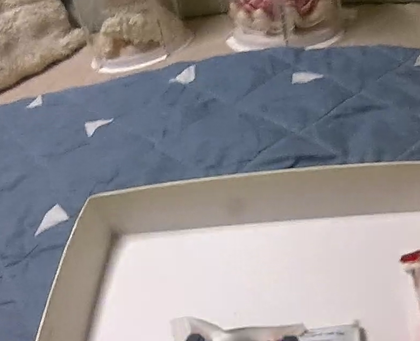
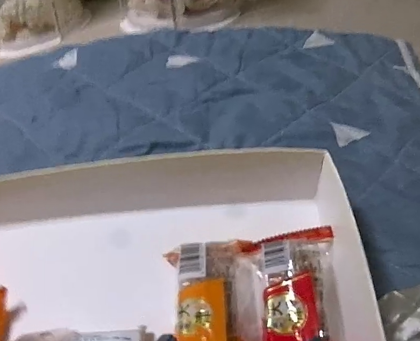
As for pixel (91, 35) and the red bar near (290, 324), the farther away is pixel (91, 35).
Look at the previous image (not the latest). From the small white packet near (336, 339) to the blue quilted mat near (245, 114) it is 0.284 m.
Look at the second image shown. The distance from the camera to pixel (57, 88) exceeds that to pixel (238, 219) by 0.164 m.
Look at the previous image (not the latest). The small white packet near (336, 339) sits 0.231 m from the camera.
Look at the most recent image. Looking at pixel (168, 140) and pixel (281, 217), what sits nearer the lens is pixel (281, 217).
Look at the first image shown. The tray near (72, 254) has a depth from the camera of 0.304 m.
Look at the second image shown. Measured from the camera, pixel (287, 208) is 0.309 m away.
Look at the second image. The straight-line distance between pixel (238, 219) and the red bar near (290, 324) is 0.109 m.
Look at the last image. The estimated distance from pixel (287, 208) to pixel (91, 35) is 0.505 m.
